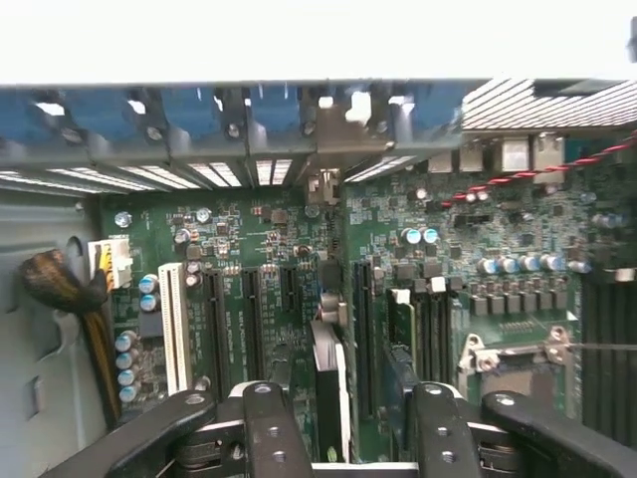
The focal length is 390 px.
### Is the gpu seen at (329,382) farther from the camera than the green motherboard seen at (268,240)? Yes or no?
no

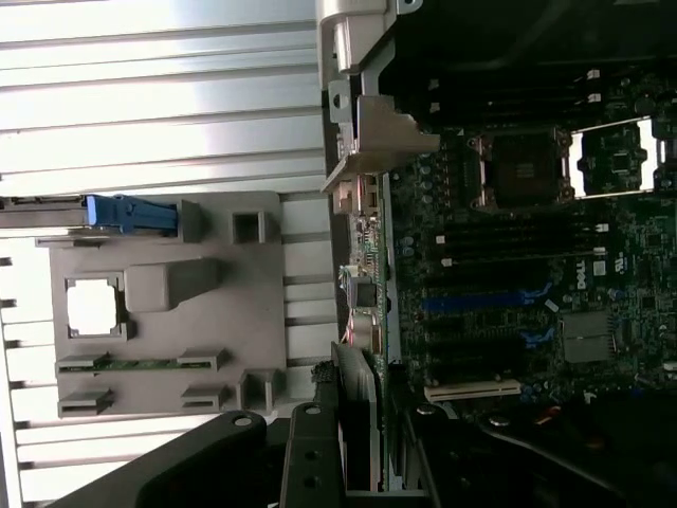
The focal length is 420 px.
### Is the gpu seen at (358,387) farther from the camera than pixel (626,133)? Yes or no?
no

